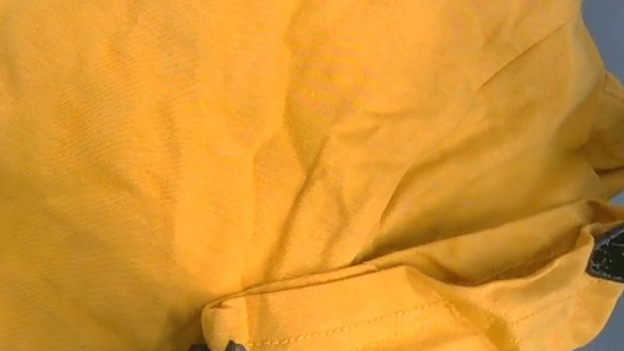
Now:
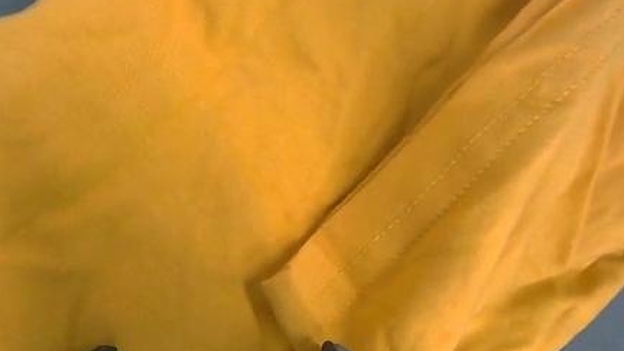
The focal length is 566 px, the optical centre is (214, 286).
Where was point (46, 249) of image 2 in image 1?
out of view
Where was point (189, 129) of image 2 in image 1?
out of view
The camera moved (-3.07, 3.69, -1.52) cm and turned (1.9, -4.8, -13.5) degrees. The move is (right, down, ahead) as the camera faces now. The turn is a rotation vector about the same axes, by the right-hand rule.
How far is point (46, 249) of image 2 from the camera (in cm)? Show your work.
Same point in image 1: out of view, so can't triangulate
Depth by eye ≈ 13.6 cm
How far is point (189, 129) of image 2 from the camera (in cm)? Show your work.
Same point in image 1: out of view, so can't triangulate
Depth by eye ≈ 14.2 cm
